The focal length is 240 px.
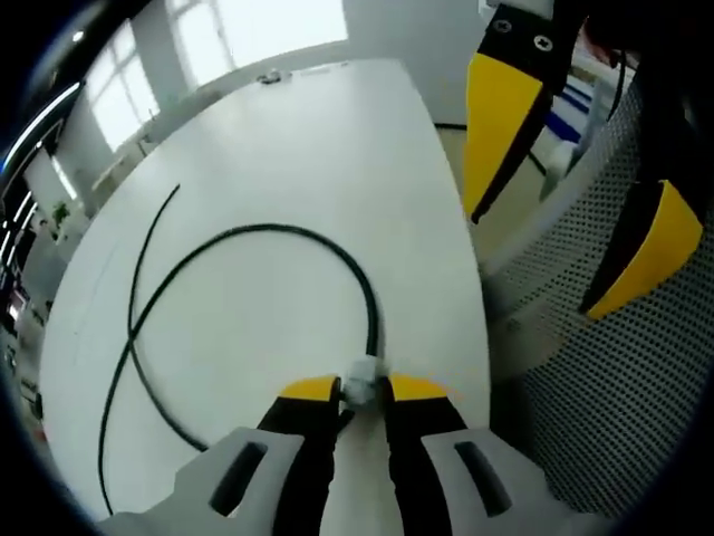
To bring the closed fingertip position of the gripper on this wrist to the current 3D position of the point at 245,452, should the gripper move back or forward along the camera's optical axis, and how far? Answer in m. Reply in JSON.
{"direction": "back", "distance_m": 0.070}

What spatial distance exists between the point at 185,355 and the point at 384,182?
252mm

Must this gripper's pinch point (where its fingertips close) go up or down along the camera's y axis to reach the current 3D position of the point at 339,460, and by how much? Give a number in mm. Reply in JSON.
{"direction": "down", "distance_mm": 52}

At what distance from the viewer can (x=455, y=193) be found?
0.706ft

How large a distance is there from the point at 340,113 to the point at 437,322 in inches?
16.70

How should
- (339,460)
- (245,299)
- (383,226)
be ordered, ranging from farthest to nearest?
1. (383,226)
2. (245,299)
3. (339,460)

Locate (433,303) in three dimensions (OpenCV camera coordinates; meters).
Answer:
(0.050, 0.022, 0.155)

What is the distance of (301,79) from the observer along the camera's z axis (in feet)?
2.565

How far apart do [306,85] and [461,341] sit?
0.932 meters

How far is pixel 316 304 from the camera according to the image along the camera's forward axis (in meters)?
0.165

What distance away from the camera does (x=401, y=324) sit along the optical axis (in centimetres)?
15.0

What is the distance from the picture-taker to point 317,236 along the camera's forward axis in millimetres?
193

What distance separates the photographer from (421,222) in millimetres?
197

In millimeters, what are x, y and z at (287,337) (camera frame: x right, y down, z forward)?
(-50, 46, 153)

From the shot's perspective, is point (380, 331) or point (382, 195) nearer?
point (380, 331)

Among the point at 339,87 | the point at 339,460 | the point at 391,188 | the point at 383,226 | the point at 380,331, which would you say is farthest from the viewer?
the point at 339,87

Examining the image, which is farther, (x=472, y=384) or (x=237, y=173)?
(x=237, y=173)

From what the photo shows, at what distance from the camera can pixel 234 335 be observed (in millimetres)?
157

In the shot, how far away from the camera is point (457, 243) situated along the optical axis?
0.180 meters

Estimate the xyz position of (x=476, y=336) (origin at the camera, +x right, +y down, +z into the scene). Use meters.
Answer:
(0.076, 0.043, 0.137)

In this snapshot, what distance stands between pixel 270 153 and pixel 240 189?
91 mm

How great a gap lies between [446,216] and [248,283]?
18.2 centimetres

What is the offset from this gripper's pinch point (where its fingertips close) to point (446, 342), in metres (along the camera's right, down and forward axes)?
(0.051, -0.013, 0.023)

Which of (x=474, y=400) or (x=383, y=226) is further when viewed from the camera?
(x=383, y=226)

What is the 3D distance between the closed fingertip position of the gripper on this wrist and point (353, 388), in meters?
0.009

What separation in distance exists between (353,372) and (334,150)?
0.280 m

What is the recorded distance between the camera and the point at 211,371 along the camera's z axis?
0.141 m
